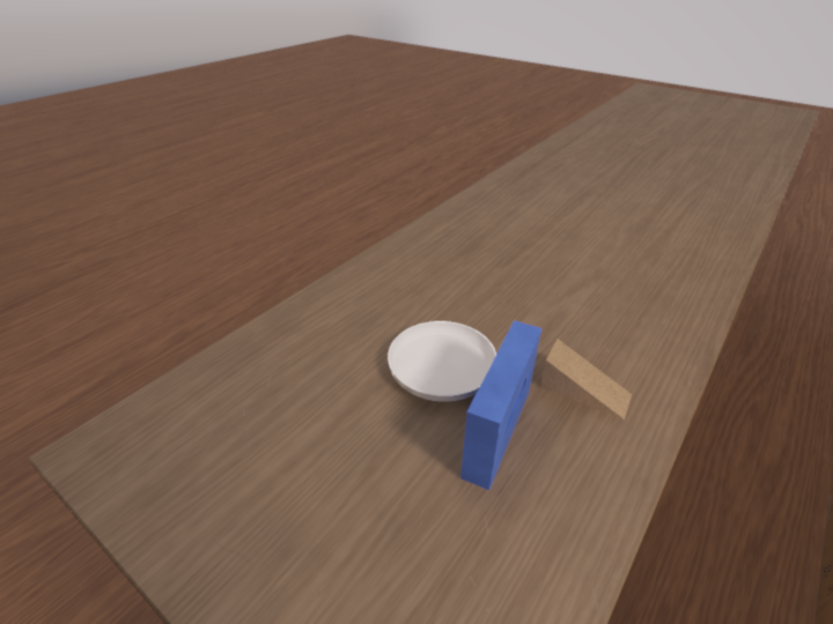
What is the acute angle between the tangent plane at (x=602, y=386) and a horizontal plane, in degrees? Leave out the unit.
25
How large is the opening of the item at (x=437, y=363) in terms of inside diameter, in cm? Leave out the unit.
12.4
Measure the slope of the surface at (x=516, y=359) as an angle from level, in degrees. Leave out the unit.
0
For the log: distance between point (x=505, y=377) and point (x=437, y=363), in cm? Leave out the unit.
15.7
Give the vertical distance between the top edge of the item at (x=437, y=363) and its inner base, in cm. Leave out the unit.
1.6
